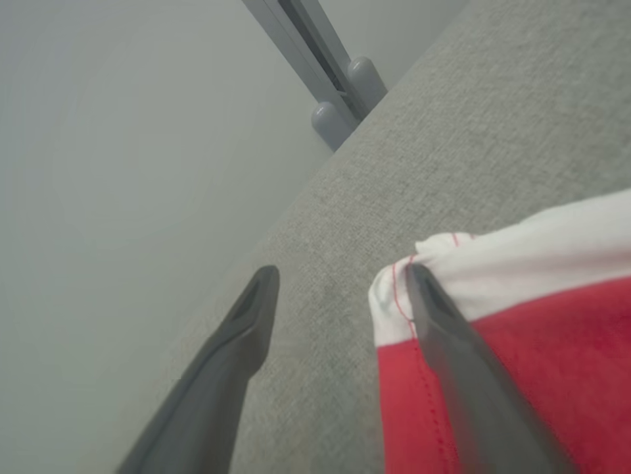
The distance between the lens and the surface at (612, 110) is 9.3 cm.
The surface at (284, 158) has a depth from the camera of 44.2 cm.
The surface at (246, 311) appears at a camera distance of 8.2 cm.
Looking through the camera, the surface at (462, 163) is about 12.0 cm away.
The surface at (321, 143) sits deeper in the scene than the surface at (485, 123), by 33.5 cm.
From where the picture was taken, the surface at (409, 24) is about 42.2 cm away.
